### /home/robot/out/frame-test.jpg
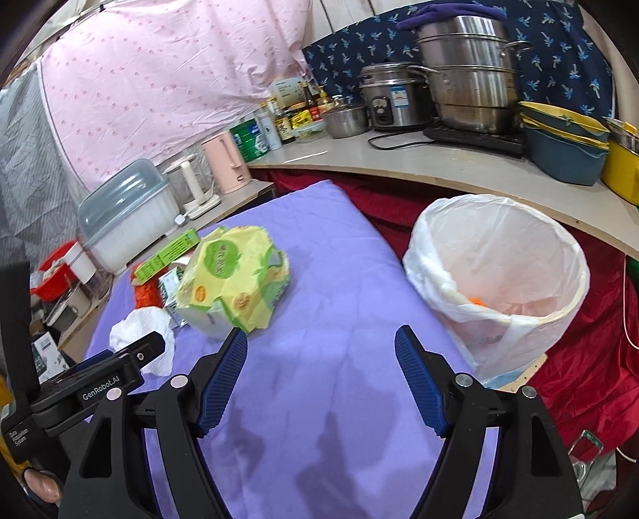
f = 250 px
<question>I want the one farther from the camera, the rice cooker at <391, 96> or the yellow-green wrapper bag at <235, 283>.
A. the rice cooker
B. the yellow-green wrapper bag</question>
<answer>A.</answer>
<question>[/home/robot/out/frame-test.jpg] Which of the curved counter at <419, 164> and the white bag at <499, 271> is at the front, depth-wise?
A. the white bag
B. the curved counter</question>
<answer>A.</answer>
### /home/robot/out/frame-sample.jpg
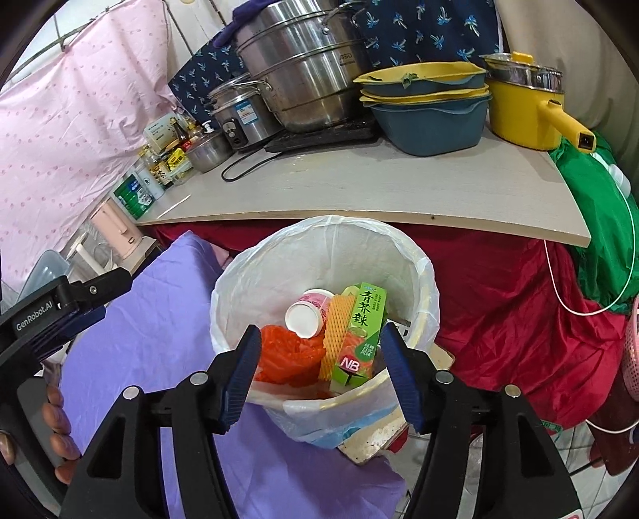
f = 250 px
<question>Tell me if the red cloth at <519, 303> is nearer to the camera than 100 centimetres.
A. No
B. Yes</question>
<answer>B.</answer>
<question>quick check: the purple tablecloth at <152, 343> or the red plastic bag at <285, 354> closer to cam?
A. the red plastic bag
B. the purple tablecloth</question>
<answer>A.</answer>
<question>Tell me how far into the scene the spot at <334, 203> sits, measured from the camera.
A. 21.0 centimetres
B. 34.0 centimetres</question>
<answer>B.</answer>
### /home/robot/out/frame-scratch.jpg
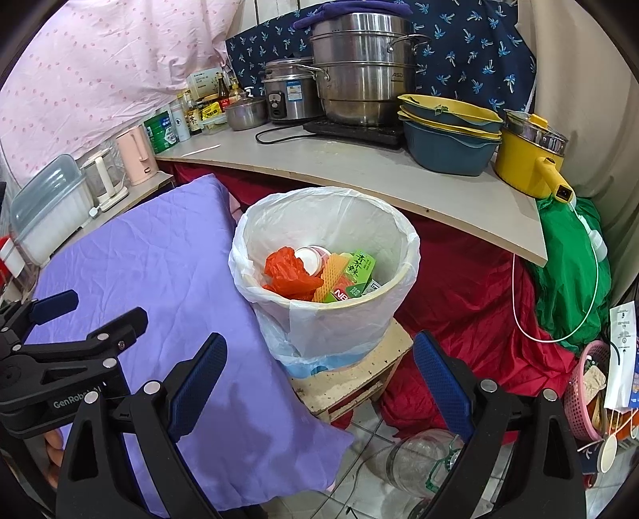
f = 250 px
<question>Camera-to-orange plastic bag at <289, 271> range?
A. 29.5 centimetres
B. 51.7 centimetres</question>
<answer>A.</answer>
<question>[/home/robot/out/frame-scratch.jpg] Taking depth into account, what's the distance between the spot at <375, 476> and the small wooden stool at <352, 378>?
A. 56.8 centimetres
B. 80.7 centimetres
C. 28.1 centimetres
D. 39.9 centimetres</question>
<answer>A.</answer>
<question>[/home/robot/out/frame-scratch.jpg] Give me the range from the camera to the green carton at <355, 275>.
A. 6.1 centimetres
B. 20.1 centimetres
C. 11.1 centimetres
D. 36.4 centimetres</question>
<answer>D.</answer>
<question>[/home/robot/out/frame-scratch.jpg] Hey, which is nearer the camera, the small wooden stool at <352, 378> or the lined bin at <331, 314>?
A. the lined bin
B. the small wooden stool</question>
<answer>A.</answer>
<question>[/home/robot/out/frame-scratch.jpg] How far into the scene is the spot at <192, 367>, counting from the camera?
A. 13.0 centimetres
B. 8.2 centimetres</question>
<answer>B.</answer>
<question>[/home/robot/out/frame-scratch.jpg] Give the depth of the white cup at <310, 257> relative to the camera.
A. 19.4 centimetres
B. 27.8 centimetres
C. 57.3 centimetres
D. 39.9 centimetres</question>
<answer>D.</answer>
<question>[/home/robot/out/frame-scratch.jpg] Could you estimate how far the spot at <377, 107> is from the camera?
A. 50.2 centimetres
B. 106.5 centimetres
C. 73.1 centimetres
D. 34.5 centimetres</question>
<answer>A.</answer>
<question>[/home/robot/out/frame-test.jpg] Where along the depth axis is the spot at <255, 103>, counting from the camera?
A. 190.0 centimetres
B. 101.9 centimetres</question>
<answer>B.</answer>
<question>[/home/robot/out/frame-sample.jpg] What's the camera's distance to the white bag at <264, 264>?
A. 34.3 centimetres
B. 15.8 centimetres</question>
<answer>A.</answer>
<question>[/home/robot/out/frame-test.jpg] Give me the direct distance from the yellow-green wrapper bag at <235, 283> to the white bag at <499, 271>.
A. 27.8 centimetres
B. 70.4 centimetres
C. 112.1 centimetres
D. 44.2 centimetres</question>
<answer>D.</answer>
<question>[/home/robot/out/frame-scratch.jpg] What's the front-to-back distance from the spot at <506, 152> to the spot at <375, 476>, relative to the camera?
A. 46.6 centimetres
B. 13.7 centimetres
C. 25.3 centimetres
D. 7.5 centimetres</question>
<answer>C.</answer>
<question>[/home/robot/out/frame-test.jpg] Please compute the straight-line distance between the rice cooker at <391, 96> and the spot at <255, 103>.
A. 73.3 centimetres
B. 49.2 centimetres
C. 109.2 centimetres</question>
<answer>A.</answer>
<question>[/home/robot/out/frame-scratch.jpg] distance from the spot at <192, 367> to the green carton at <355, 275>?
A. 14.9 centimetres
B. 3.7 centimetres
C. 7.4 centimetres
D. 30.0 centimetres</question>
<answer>D.</answer>
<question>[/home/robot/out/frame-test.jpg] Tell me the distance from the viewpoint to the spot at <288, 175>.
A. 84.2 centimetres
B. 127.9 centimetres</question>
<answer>A.</answer>
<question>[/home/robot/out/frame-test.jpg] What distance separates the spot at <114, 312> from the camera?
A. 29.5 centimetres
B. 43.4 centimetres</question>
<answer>B.</answer>
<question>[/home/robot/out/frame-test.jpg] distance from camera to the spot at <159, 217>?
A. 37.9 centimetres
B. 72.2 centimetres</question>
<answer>B.</answer>
